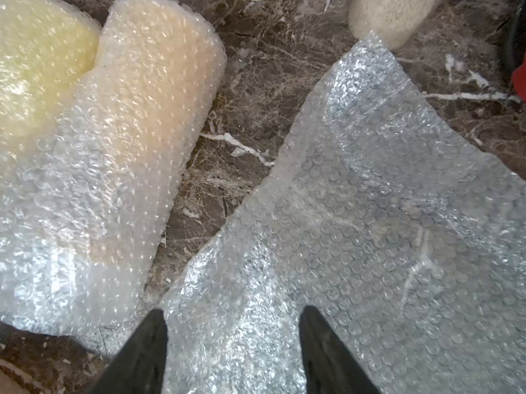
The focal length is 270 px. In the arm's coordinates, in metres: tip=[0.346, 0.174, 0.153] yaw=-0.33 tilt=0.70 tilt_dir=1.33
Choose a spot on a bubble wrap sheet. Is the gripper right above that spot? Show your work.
Bubble wrap sheet: pixel (458, 276)
Where the gripper would land: (245, 273)
Error right in the image: about 0.169 m
Error up in the image: about 0.001 m
Image right, in the arm's axes = (cos(yaw), sin(yaw)) = (cos(-0.33), sin(-0.33)) = (0.946, -0.324)
Image up, in the arm's axes = (-sin(yaw), cos(yaw)) = (0.324, 0.946)
Move = error right * image right + error up * image up = 0.169 * (0.946, -0.324) + 0.001 * (0.324, 0.946) = (0.160, -0.054) m
Goal = tip + move = (0.346, 0.174) + (0.160, -0.054) = (0.506, 0.120) m
Distance to move = sqrt(0.160^2 + (-0.054)^2) = 0.169 m
Lined up (within 0.02 m)? 0.169 >= 0.02, so no
